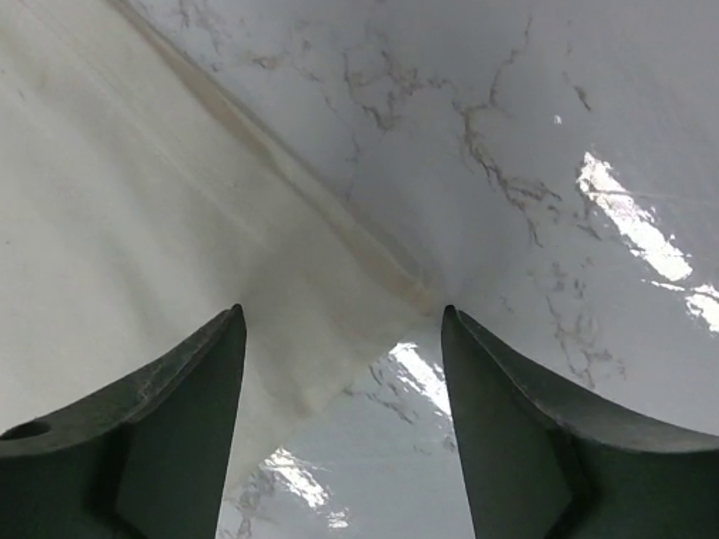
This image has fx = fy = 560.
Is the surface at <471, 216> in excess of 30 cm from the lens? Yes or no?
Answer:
No.
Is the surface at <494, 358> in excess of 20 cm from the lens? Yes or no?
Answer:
No.
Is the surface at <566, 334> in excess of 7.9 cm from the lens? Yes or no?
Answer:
Yes.
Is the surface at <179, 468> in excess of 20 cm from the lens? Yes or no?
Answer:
No.
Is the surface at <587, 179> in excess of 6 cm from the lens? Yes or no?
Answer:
Yes.
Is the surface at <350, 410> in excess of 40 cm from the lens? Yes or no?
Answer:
No.
